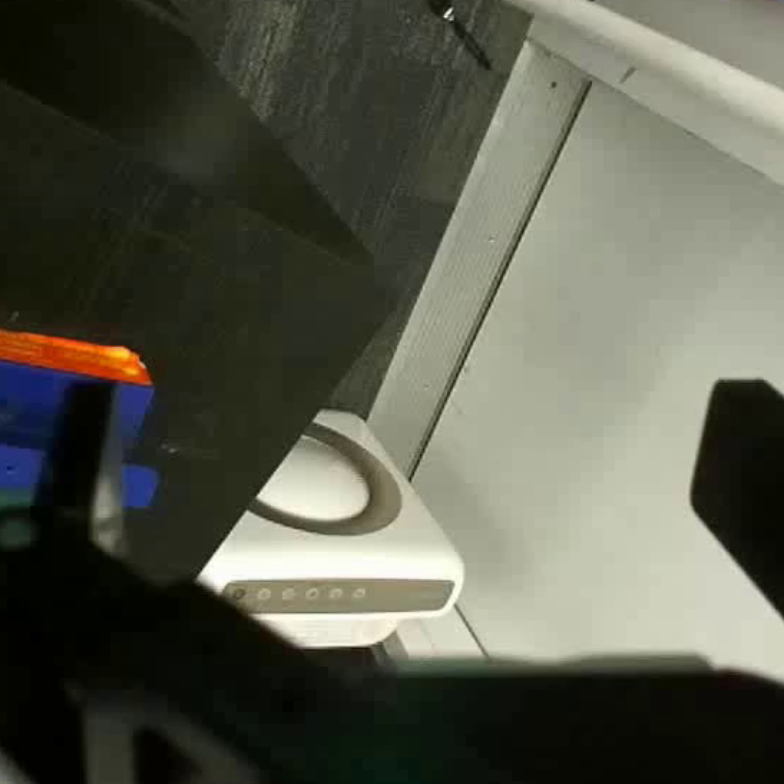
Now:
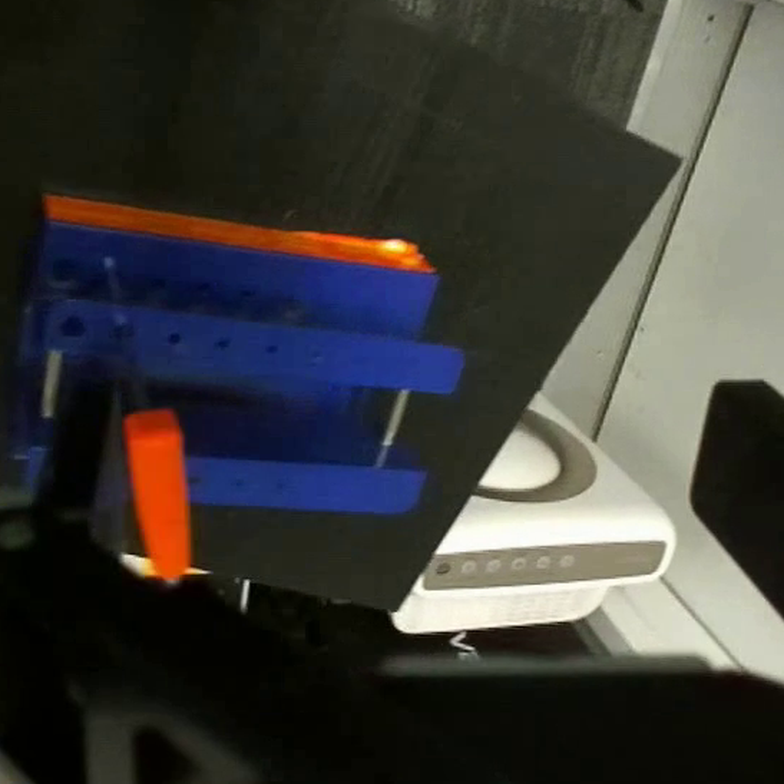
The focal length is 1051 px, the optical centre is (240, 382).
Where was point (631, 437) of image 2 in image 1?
[445, 472]
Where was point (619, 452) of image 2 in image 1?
[429, 487]
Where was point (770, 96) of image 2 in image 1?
[595, 171]
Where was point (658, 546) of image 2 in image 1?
[446, 585]
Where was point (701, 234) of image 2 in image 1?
[525, 290]
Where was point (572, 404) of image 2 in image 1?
[394, 436]
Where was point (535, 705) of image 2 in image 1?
on the gripper
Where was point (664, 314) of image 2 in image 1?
[486, 360]
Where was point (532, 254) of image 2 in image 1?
[257, 369]
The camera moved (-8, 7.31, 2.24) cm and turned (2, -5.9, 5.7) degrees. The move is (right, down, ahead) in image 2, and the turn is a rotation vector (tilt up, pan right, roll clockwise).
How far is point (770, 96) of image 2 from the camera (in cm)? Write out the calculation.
Match in image 1: (595, 171)
Lens distortion: small
With the camera's turn undone = (595, 171) rotated by (-2, 5.9, -5.7) degrees = (695, 160)
Parallax in x = 695 - 770 = -75 px
Pixels from centre = 695 - 240 = 455 px
Depth = (focal length * move right - pixels from centre * move ahead) / parallax = (1051 * (-8) - 455 * 2.24) / (-75) = (-8408 - 1019.2) / (-75) = -9427.2 / (-75) = 125.7 cm
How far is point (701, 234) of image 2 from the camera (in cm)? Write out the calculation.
Match in image 1: (525, 290)
Lens distortion: small
With the camera's turn undone = (525, 290) rotated by (-2, 5.9, -5.7) degrees = (635, 290)
Parallax in x = 635 - 701 = -66 px
Pixels from centre = 635 - 240 = 395 px
Depth = (focal length * move right - pixels from centre * move ahead) / parallax = (1051 * (-8) - 395 * 2.24) / (-66) = (-8408 - 884.8) / (-66) = -9292.8 / (-66) = 140.8 cm
